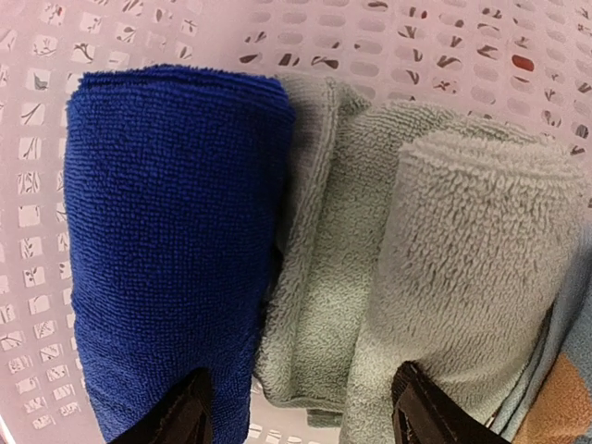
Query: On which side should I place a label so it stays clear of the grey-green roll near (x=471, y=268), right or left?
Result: Left.
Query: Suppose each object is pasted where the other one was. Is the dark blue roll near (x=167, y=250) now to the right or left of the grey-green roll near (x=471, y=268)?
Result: Right.
